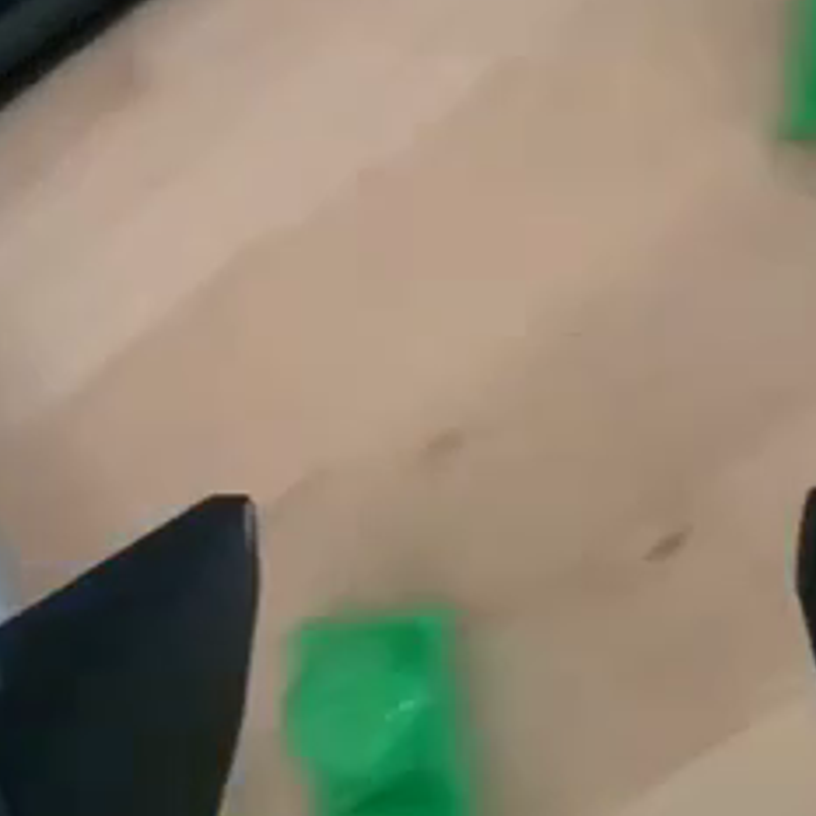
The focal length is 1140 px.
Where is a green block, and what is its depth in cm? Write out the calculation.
Position in the image: (379, 716)
Endpoints: (313, 796), (469, 774)
Apparent size = √((469 − 313)² + (796 − 774)²) = 158 px
True size ≈ 3.0 cm
Distance from the camera = focal length × true size ÷ apparent size = 1140 × 3.0 ÷ 158 = 21.6 cm
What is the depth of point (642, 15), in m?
0.24
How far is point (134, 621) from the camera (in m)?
0.08
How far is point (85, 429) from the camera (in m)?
0.25
